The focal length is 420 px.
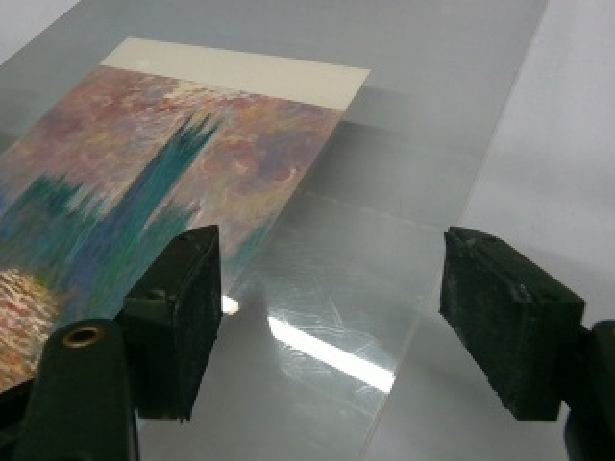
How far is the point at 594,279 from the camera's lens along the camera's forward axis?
0.413 feet

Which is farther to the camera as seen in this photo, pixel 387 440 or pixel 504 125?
pixel 504 125

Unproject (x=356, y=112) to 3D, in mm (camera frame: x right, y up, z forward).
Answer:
(21, 50, 176)

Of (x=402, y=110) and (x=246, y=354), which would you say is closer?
(x=246, y=354)

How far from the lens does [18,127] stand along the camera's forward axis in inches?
9.65

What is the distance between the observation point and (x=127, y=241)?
0.419 ft

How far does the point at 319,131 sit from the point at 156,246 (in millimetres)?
63

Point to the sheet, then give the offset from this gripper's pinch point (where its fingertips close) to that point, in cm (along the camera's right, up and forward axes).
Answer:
(371,239), offset (1.7, 0.3, 3.9)

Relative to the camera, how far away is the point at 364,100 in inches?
6.99

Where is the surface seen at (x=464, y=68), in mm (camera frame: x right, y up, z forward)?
(63, 66, 169)

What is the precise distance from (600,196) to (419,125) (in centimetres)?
6.5

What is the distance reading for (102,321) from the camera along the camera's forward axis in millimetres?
68

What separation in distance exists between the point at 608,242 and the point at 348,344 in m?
0.086

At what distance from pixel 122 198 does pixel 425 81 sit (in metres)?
0.126

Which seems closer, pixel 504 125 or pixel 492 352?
pixel 492 352

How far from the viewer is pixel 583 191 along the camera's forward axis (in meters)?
0.137

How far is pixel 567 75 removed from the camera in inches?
6.08

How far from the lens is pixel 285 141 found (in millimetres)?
138
